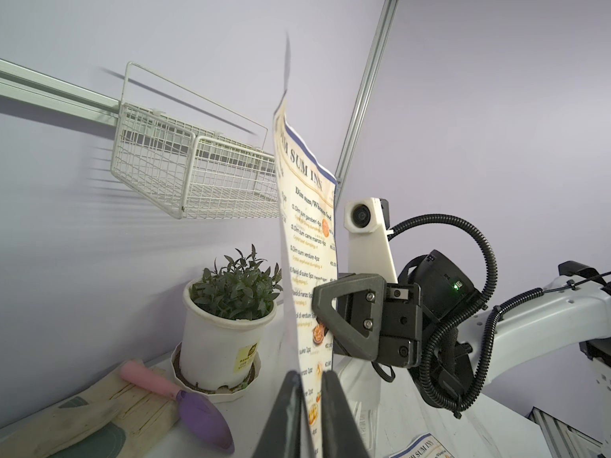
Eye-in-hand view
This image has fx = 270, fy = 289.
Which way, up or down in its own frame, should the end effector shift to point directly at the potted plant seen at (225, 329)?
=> down
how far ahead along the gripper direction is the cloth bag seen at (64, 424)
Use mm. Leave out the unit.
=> 133
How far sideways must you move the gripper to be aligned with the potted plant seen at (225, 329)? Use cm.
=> left 14.3
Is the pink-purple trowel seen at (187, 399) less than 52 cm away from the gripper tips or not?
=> Yep.
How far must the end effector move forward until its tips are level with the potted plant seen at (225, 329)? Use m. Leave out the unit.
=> 0.252
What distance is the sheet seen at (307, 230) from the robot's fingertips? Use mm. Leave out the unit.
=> 102
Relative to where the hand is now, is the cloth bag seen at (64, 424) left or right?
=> left
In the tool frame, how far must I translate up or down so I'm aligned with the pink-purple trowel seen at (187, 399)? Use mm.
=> down 297
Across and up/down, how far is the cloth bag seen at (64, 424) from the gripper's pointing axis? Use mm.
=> left 312, down 261
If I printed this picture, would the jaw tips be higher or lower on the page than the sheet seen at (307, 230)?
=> Lower.
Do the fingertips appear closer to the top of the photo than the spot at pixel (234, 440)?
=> Yep.
